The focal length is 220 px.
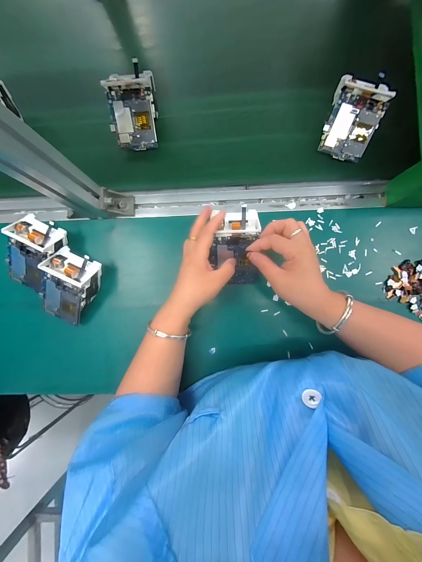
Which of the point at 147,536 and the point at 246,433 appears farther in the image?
the point at 246,433

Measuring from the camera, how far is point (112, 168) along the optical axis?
0.39 meters

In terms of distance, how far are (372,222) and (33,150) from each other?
1.561 ft

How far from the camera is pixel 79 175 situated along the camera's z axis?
295 mm

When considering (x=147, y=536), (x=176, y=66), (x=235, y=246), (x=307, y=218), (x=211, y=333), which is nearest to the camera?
(x=147, y=536)

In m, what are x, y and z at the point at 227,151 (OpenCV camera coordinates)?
(0.033, -0.256, 0.436)

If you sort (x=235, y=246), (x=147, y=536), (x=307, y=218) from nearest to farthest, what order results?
(x=147, y=536) < (x=235, y=246) < (x=307, y=218)

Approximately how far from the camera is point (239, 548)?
15.1 cm

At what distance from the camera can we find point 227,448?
0.19 m

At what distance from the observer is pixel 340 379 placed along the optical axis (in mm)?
232

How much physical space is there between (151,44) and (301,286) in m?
0.62

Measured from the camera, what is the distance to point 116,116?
1.169 feet

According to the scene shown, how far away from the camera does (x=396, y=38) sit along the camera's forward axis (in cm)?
37.1

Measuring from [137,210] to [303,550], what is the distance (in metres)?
0.42

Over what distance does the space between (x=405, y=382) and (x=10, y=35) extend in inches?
30.74

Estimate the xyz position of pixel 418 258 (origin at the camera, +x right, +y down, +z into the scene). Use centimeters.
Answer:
(33.6, -3.6, 35.5)

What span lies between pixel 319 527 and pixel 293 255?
0.748 feet

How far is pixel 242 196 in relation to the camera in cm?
38.9

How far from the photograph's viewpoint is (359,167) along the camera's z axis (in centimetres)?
39.5

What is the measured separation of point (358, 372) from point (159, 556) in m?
0.23

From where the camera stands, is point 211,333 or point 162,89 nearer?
point 211,333

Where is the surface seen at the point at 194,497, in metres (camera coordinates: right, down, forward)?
(-0.012, 0.162, 0.164)

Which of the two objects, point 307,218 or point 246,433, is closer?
point 246,433
